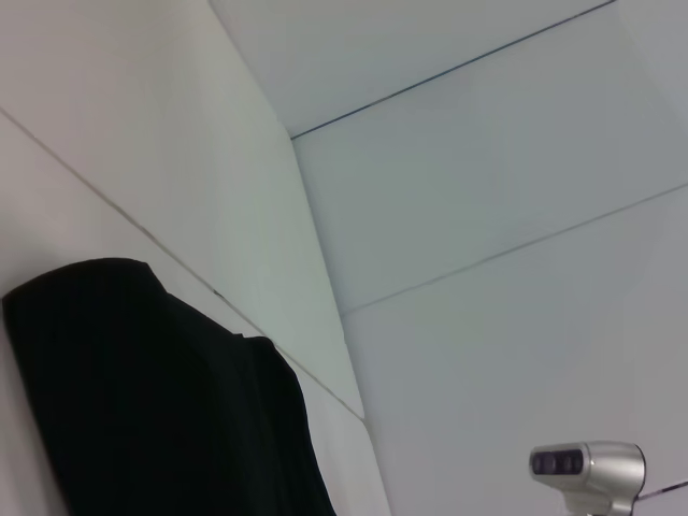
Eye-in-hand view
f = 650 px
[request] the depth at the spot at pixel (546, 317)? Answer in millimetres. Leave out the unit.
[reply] 946
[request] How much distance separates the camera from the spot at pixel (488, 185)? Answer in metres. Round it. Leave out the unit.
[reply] 1.07
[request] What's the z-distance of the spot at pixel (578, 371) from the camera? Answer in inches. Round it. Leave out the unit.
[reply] 36
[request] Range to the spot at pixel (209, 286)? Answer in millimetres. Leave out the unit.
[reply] 549
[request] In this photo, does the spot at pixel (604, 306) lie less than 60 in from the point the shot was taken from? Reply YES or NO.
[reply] YES
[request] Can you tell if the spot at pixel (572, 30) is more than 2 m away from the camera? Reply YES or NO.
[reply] NO
